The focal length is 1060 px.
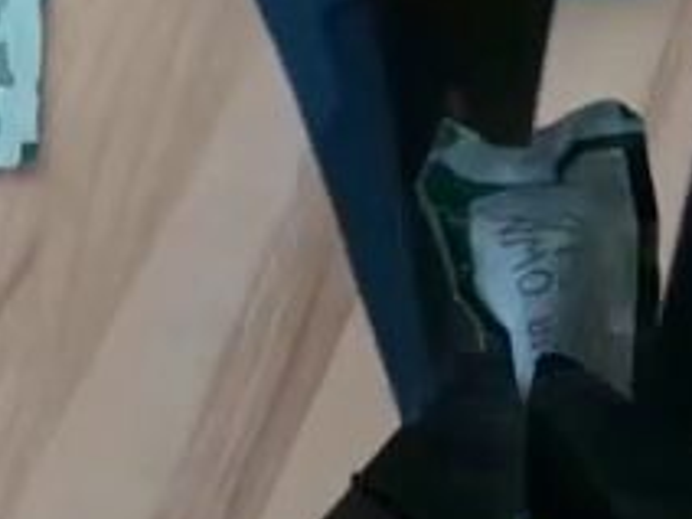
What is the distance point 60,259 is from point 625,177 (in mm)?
151

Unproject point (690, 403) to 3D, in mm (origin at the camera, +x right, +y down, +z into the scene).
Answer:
(32, 13, 97)

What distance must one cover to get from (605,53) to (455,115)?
0.14 meters

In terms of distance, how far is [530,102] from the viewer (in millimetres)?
125

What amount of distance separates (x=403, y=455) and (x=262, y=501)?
0.13 metres

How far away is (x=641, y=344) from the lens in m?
0.11

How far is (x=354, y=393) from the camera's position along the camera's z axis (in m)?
0.21

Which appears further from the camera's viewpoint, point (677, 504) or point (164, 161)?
point (164, 161)

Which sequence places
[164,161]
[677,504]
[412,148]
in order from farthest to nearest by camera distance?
[164,161]
[412,148]
[677,504]

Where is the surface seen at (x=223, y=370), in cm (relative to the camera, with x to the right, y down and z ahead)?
(-2.5, 2.2, 21.8)

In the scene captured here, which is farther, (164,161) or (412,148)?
(164,161)

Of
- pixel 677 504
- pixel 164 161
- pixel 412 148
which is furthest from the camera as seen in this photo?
pixel 164 161

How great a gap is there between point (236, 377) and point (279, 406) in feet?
0.04

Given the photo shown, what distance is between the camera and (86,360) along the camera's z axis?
0.728 feet

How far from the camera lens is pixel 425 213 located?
0.11m

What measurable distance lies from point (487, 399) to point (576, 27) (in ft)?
0.54

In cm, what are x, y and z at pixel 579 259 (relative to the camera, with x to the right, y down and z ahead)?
(2.3, 0.0, 10.4)

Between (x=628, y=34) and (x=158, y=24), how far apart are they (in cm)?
11.0

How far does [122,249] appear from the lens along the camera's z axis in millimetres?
230

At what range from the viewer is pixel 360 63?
0.10 metres

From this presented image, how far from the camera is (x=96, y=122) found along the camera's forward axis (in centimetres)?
24.2

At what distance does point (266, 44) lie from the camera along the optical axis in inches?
9.66
